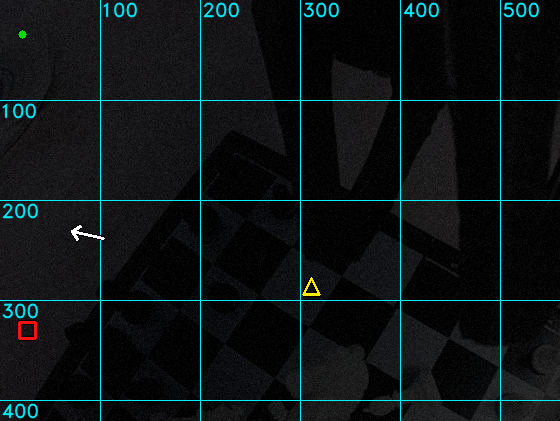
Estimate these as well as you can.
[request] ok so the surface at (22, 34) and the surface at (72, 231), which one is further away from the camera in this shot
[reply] The surface at (22, 34) is more distant.
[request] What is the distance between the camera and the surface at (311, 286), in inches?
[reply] Depth: 8.7 inches.
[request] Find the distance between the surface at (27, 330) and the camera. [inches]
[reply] I'd say 9.8 inches.
